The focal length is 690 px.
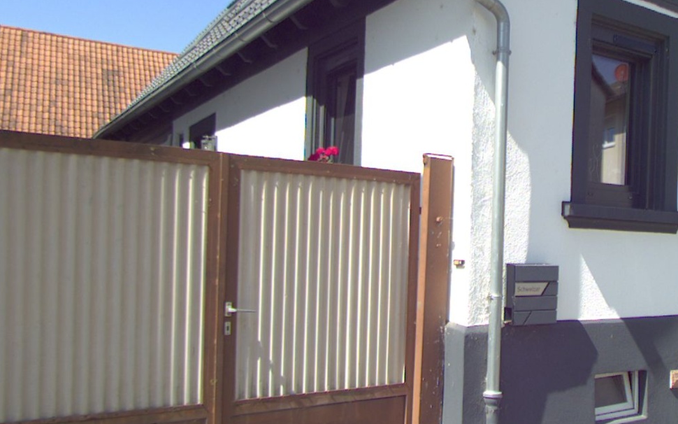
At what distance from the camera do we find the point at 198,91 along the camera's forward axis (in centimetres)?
969

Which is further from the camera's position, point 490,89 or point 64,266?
point 490,89

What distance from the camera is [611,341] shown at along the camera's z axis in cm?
465

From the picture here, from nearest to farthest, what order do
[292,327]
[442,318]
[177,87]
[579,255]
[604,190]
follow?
[292,327]
[442,318]
[579,255]
[604,190]
[177,87]

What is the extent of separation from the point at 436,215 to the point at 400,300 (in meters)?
0.56

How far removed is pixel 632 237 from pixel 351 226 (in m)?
2.19

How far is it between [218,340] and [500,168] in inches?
75.0

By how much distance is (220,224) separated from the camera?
148 inches

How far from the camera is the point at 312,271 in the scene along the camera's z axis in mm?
4018

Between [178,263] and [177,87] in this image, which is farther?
[177,87]

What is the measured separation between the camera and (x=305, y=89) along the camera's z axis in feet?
21.8

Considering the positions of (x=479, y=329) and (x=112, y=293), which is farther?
(x=479, y=329)

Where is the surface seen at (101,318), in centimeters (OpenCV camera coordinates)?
(-113, 50, 355)

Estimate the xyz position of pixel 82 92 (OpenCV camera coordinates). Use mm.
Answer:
(-9628, -4336, 28840)

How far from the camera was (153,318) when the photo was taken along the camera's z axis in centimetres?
364

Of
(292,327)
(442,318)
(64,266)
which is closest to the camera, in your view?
(64,266)

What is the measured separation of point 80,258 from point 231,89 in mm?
5366

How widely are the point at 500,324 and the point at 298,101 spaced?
338cm

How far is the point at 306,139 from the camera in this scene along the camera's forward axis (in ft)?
21.4

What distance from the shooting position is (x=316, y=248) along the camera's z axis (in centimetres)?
403

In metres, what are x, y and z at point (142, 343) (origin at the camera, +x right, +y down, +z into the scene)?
(-0.96, 0.63, 3.63)

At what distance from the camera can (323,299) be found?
13.3ft

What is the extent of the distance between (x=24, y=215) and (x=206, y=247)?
822mm
